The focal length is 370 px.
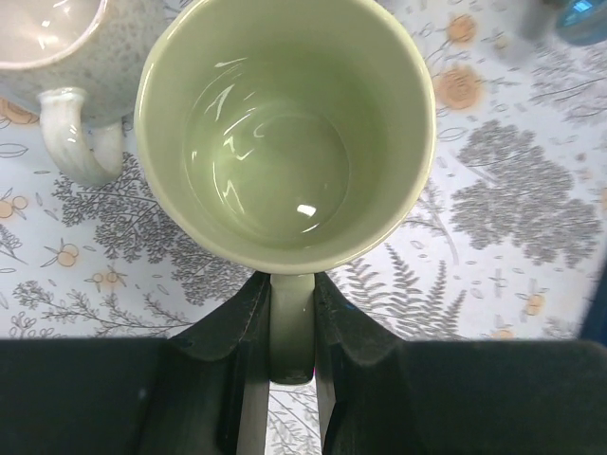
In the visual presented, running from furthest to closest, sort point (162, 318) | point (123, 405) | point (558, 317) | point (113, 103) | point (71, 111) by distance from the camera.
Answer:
point (558, 317)
point (162, 318)
point (113, 103)
point (71, 111)
point (123, 405)

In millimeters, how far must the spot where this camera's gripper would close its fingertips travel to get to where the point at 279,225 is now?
29

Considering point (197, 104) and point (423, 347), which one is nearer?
point (423, 347)

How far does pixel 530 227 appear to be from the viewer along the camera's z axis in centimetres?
26.8

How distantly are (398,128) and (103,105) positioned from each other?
145 millimetres

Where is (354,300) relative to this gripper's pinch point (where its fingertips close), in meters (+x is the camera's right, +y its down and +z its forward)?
(0.042, 0.031, 0.110)

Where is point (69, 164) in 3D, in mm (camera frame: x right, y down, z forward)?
(-99, -29, 160)

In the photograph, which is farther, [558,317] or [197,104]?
[558,317]

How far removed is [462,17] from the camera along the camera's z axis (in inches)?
9.76

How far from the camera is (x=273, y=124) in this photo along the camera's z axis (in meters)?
0.17

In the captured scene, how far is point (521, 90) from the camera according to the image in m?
0.26

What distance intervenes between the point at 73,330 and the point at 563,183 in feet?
1.17

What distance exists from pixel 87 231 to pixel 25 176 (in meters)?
0.05

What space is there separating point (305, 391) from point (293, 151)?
175 mm

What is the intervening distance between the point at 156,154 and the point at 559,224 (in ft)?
0.93

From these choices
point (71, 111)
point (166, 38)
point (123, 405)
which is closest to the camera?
point (123, 405)

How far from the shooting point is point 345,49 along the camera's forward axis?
0.13 meters

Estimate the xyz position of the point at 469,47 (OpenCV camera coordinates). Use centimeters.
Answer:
(11.8, -12.5, 25.1)

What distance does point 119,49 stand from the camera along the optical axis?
0.526 feet

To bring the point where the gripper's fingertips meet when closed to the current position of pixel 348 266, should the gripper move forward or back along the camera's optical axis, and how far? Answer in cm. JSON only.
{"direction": "forward", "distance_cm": 10.7}

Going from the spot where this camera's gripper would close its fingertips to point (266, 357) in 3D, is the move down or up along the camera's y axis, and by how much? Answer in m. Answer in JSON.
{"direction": "down", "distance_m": 0.018}

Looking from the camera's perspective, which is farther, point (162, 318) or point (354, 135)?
point (162, 318)

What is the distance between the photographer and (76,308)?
23.9 cm

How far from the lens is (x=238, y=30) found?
123mm

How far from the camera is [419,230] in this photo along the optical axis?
259mm

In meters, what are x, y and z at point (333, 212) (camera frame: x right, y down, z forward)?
(0.017, -0.008, 0.168)

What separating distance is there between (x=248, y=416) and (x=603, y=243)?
1.048 ft
